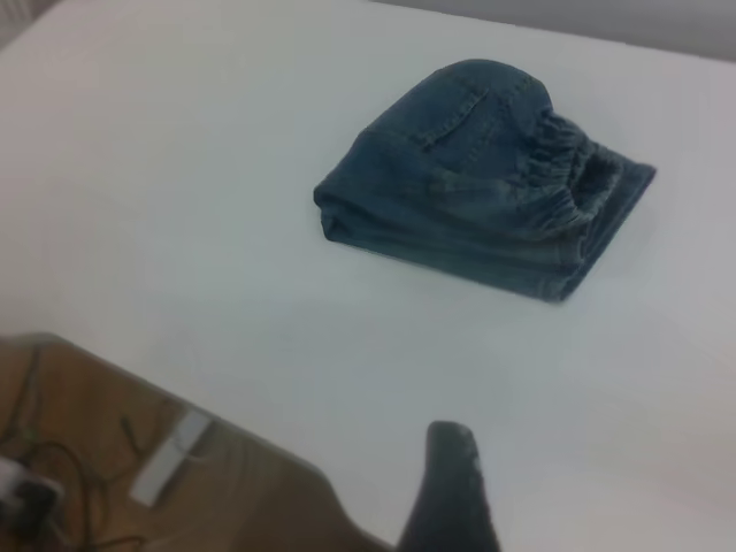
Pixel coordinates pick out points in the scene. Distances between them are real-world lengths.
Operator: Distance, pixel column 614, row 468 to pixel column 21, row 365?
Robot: 51.9 cm
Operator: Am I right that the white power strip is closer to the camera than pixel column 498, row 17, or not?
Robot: yes
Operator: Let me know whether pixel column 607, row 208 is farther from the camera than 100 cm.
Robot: no
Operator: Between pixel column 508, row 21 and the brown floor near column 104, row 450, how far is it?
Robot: 72.0 cm
